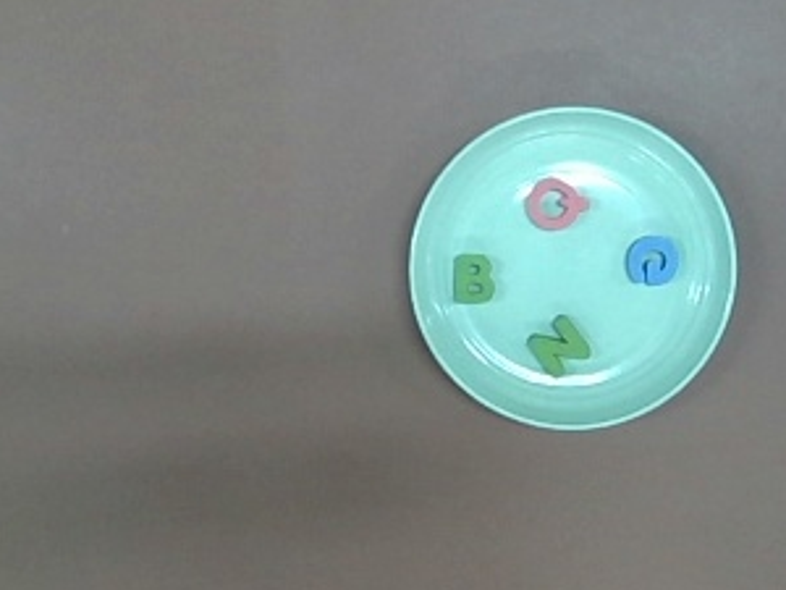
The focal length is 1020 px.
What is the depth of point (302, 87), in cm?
64.5
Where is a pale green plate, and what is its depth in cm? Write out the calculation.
Location: (572, 237)
Edge pixels: (410, 268), (734, 268)
Apparent size = 734 - 410 = 324 px
Physical size: about 19.7 cm
Distance = focal length * physical size / apparent size = 1020 * 19.7 / 324 = 62.0 cm
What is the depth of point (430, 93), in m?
0.639
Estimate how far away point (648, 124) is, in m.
0.629
